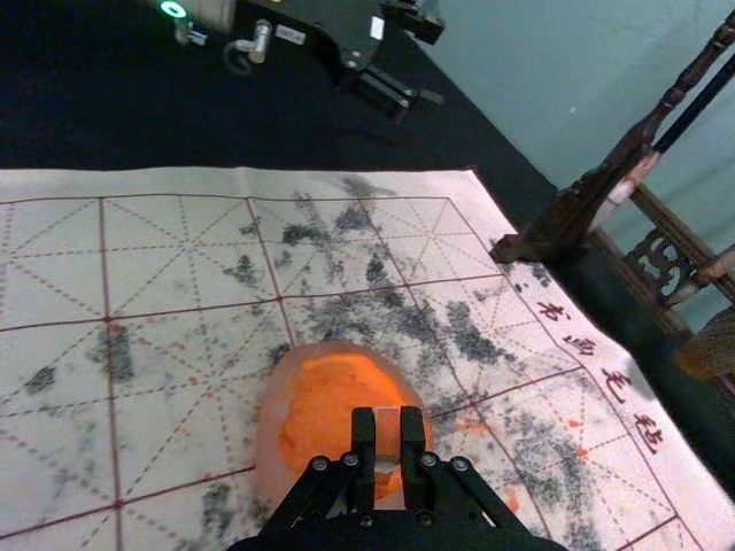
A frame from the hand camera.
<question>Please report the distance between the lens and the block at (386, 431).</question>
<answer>5.9 inches</answer>
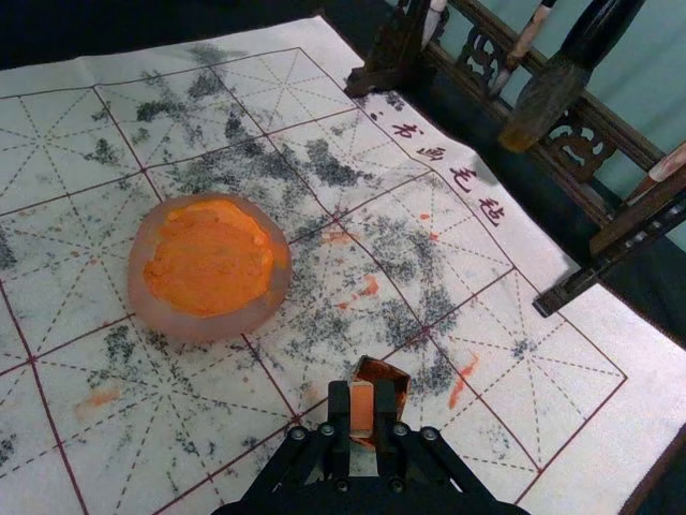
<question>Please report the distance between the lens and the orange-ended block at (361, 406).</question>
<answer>5.9 inches</answer>
